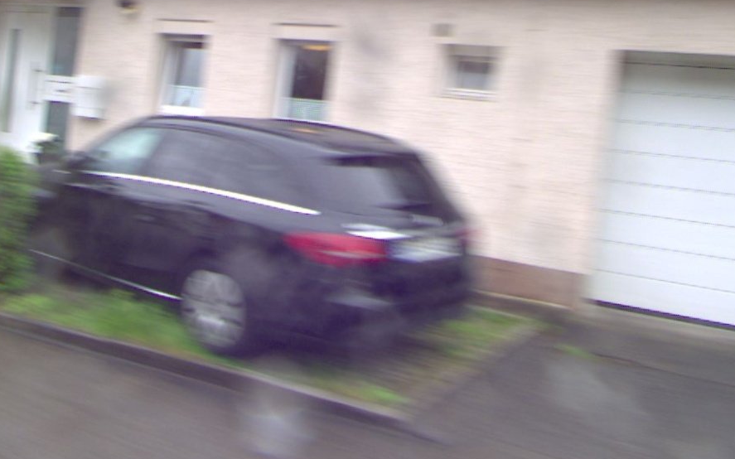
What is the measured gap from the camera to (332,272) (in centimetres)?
463

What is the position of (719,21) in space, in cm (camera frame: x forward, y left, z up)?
(688, -285, 164)

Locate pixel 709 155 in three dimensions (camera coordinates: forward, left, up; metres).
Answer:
(7.35, -2.93, 0.63)

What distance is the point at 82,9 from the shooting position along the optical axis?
9.84 metres

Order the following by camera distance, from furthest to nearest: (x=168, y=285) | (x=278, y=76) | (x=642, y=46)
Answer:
(x=278, y=76)
(x=642, y=46)
(x=168, y=285)

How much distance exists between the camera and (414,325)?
16.5 ft

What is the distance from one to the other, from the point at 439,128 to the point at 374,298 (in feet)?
11.1

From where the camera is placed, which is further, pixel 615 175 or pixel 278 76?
pixel 278 76

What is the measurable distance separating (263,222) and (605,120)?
11.9ft

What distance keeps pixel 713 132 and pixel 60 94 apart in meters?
7.40

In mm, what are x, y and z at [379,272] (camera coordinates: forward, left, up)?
(4839, -58, -240)

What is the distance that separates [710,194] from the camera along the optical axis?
7.36 metres

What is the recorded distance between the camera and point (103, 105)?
9372 millimetres

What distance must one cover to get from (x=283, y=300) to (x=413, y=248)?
2.71 ft

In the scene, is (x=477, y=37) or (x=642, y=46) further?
(x=477, y=37)

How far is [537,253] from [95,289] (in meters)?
3.85

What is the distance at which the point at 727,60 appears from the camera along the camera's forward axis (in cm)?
696

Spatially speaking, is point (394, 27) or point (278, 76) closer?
point (394, 27)

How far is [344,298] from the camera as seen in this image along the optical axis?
4572 mm

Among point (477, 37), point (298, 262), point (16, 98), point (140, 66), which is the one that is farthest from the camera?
point (16, 98)

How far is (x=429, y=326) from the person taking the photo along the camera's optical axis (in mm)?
5105

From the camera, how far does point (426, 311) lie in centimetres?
508

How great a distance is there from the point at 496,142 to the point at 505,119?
0.72ft
